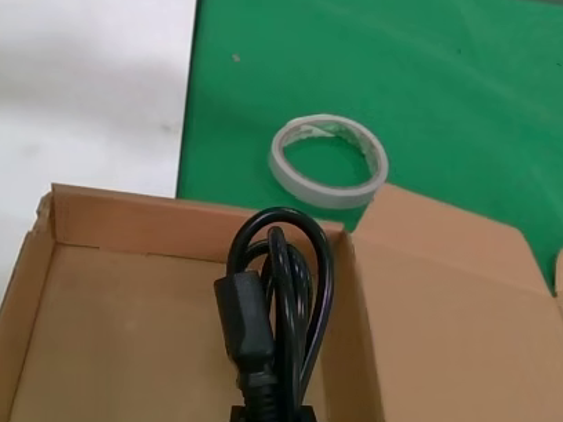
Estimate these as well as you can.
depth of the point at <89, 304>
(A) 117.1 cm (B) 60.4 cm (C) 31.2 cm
(C) 31.2 cm
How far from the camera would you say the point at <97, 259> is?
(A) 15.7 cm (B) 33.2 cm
(B) 33.2 cm
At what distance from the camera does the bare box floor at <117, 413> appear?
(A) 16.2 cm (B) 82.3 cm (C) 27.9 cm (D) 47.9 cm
(C) 27.9 cm
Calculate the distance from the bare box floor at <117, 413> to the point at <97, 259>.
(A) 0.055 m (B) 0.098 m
(B) 0.098 m
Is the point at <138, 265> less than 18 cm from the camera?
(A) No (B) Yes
(A) No
